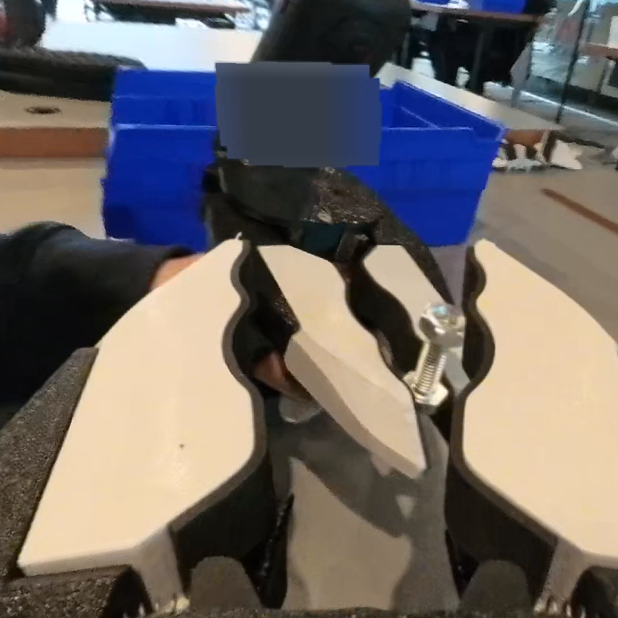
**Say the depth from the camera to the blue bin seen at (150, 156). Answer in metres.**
~0.336 metres

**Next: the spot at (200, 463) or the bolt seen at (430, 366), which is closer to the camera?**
the spot at (200, 463)

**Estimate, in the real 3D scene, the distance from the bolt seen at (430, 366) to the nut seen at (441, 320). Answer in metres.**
~0.016 metres

